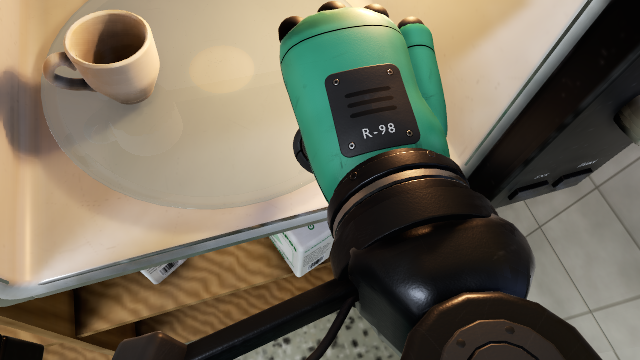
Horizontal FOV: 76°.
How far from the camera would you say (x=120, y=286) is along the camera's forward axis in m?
0.758

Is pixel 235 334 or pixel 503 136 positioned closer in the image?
pixel 235 334

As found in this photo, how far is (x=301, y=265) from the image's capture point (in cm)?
72.3

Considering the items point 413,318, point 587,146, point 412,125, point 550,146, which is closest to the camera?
point 413,318

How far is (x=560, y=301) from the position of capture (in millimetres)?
709

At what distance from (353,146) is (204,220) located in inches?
7.12

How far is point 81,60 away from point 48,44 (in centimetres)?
13.1

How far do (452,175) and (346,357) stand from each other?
111.4cm

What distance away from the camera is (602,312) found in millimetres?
627

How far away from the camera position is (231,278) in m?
0.781

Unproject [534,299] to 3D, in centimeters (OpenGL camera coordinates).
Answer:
(40.6, -22.6, -77.4)

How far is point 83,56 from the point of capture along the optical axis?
0.319 m

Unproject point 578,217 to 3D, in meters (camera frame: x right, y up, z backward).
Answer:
(0.397, -0.058, -0.628)

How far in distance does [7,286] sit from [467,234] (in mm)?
293

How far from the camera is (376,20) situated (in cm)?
19.4

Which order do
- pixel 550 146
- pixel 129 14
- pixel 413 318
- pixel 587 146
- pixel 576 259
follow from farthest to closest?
1. pixel 576 259
2. pixel 129 14
3. pixel 587 146
4. pixel 550 146
5. pixel 413 318

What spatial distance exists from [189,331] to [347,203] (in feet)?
3.409

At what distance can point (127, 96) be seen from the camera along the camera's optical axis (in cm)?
32.3

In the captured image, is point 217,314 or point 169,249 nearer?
point 169,249

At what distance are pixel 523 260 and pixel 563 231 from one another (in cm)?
63.9

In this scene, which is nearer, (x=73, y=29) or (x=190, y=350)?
(x=190, y=350)

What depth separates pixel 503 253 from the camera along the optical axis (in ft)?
0.400

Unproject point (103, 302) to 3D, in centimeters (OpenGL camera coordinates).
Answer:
(-39.3, -22.2, -74.2)
